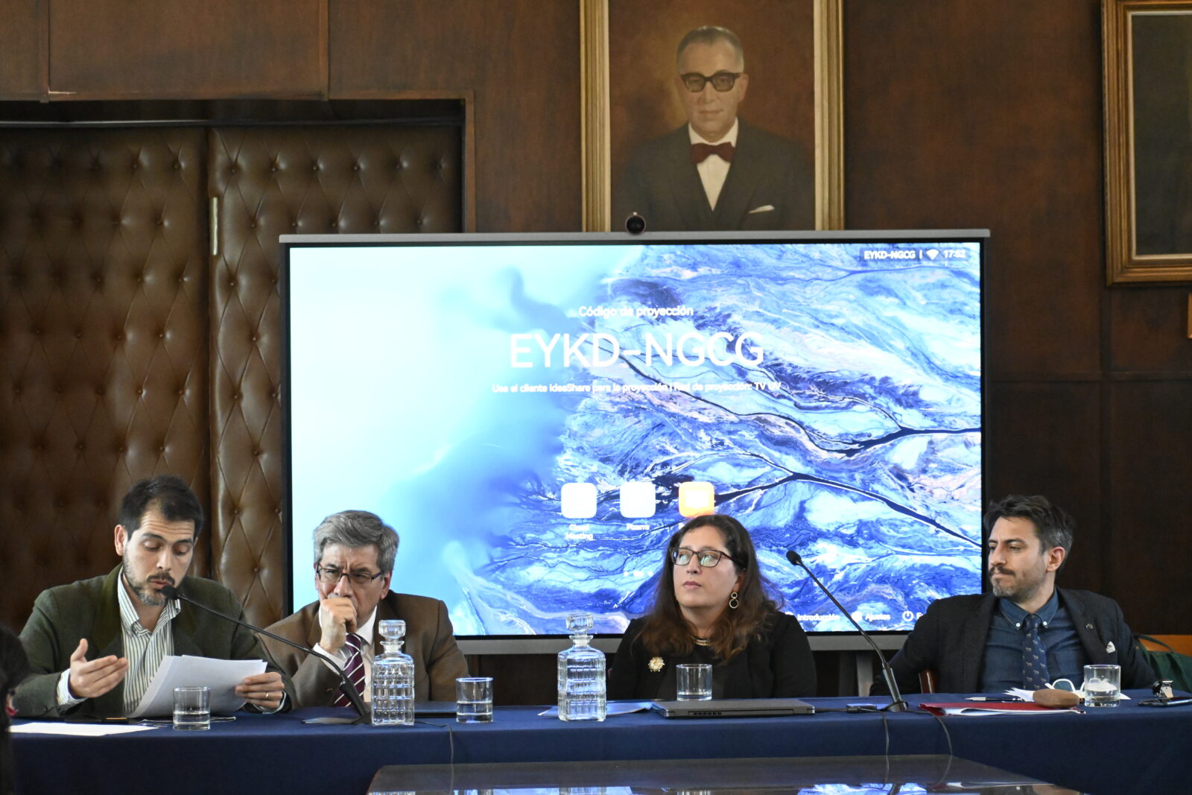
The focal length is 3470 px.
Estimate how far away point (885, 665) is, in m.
7.850
